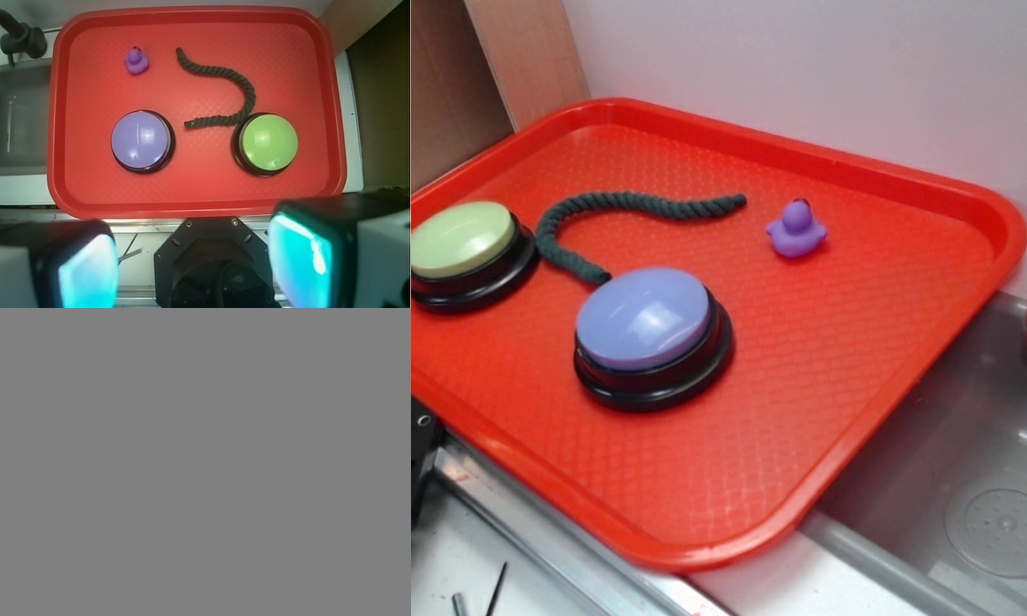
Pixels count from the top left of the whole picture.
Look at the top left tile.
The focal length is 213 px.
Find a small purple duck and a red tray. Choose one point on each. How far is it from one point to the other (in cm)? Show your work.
Small purple duck: pixel (136, 61), depth: about 28.1 cm
Red tray: pixel (193, 193), depth: about 28.8 cm
Difference across the image: about 19.4 cm
Depth difference = 28.8 - 28.1 = 0.7 cm
Distance = sqrt(difference across the image^2 + depth difference^2) = sqrt(19.4^2 + 0.7^2) = 19.4 cm
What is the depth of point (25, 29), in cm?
27.3
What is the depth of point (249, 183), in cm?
28.9
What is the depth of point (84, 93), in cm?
29.6
